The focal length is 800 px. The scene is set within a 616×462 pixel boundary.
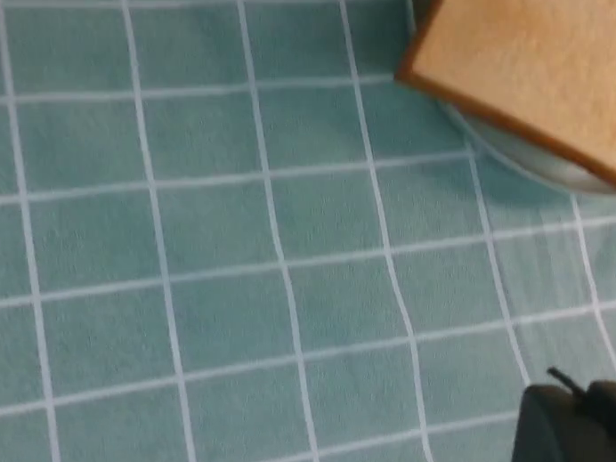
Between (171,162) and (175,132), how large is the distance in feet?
0.041

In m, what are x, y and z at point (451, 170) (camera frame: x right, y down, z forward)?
(0.061, -0.026, 0.348)

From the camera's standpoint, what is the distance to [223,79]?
32.3 centimetres

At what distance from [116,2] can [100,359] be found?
139 millimetres

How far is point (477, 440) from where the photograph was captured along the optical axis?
32.8 cm

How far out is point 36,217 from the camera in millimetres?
289

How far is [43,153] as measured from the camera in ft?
0.965

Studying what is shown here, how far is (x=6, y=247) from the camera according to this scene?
284mm

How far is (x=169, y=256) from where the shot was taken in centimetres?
30.3

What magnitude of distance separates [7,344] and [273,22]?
166mm

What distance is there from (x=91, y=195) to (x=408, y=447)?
0.157 metres

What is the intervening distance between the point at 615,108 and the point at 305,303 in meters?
0.147

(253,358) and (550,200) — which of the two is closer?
(253,358)

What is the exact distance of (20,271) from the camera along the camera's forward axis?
284 mm

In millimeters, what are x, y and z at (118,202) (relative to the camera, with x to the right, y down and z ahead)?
(-71, -11, 300)

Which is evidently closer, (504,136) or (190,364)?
(190,364)

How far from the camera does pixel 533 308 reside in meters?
0.345

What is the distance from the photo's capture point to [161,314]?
29.8 centimetres

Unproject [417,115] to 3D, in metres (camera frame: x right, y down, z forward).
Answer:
(0.047, -0.050, 0.348)

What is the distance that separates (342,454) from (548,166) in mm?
147
